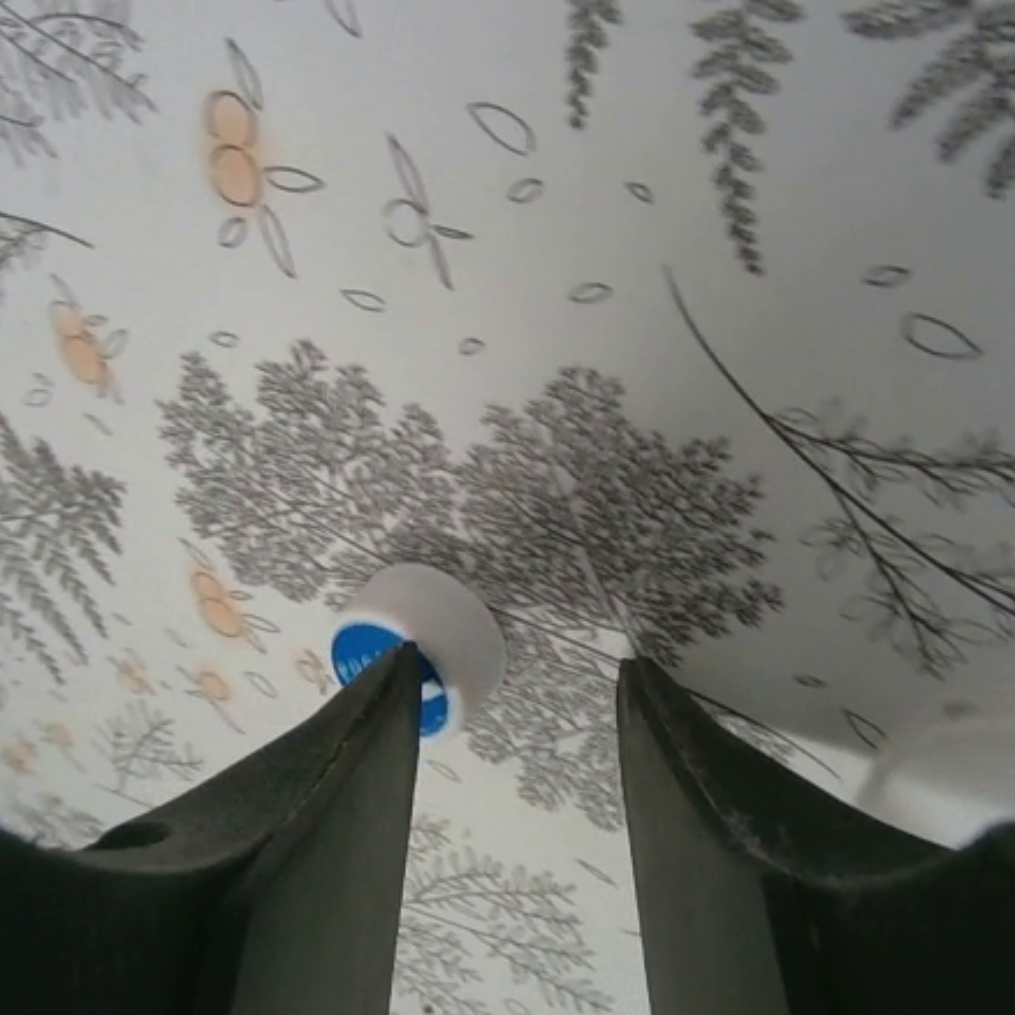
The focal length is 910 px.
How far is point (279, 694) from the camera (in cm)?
20.4
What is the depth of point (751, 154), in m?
0.10
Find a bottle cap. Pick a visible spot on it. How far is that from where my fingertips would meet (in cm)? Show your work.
Where the fingertips would meet: pixel (517, 670), depth ≈ 14.9 cm
Bottle cap: pixel (425, 631), depth ≈ 15.5 cm
Ahead = object depth - fingertip depth = 15.5 - 14.9 = 0.6 cm
Right of the fingertips ≈ -1.6 cm
Down from the fingertips ≈ -0.6 cm
Total distance = √(ahead² + right² + down²) = √(0.6² + (-1.6)² + (-0.6)²) = 1.8 cm
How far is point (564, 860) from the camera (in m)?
0.18
